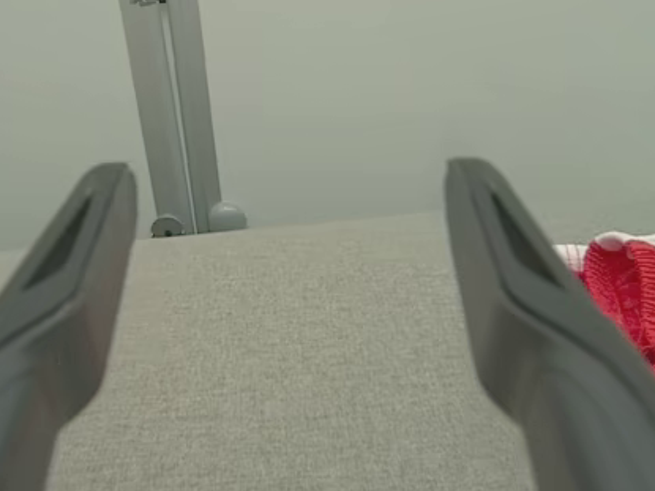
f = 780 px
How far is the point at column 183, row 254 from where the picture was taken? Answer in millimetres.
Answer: 475
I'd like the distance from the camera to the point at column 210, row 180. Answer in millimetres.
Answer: 749
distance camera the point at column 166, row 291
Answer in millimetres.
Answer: 438
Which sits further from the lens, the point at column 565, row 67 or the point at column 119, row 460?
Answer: point at column 565, row 67
